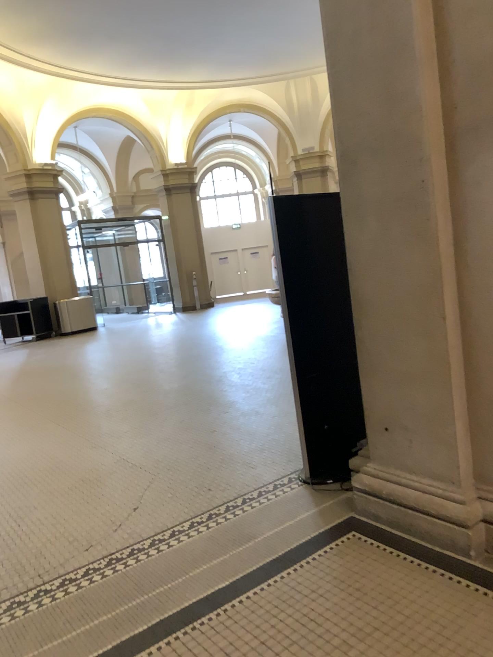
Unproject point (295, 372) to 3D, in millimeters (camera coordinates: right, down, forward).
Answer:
(296, 282, 3400)

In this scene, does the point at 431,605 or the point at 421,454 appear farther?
the point at 421,454

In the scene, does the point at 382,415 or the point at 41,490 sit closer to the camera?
the point at 382,415

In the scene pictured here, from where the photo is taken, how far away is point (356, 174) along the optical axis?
8.81ft

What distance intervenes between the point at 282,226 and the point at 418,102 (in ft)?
3.89

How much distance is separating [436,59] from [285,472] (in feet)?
8.56

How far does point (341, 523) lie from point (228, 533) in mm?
614

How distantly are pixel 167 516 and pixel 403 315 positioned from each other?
1.84 meters

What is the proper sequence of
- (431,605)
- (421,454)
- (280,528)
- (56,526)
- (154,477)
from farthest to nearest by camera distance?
(154,477), (56,526), (280,528), (421,454), (431,605)

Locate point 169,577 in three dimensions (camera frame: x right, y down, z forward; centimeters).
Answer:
(-38, 121, 264)

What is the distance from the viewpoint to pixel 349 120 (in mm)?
2670

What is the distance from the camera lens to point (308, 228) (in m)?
3.41

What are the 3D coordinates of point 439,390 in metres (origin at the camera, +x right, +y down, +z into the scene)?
(0.88, 0.29, 2.53)

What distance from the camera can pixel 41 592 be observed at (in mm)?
2643

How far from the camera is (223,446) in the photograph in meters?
4.39

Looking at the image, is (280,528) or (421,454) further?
(280,528)

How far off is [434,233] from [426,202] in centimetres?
14

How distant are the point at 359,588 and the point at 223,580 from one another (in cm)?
63

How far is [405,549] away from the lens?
103 inches

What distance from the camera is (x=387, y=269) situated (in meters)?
2.65

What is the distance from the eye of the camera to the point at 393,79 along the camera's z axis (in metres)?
2.43

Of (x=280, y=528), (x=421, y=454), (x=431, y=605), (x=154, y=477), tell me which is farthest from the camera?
(x=154, y=477)

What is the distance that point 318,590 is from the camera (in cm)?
238
